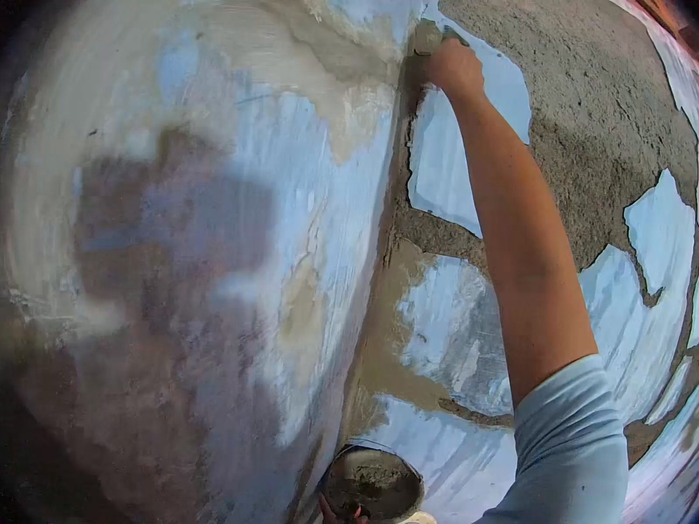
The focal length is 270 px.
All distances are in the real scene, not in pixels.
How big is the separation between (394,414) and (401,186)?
0.526 metres

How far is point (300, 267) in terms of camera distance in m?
0.212

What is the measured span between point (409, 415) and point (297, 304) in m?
0.515

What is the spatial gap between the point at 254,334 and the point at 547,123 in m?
0.586

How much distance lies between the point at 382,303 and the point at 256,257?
40.8 centimetres

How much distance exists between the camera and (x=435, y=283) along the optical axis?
496 millimetres

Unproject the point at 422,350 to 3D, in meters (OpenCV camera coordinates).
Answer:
(0.152, 0.184, 0.525)

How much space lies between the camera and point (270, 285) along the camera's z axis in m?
0.176

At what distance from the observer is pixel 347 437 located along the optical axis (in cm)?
64.5

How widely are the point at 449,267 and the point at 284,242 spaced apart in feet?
1.254

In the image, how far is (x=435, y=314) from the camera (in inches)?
19.91

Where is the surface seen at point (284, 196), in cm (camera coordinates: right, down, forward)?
(-4.2, -4.2, 16.6)

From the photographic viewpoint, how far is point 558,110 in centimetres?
35.2

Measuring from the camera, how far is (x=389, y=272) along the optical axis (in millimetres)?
521

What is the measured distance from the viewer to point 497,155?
221mm

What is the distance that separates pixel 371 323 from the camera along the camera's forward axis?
1.803 feet

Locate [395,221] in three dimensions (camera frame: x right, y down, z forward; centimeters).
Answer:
(8.6, -7.7, 50.3)

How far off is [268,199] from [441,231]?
0.397 meters
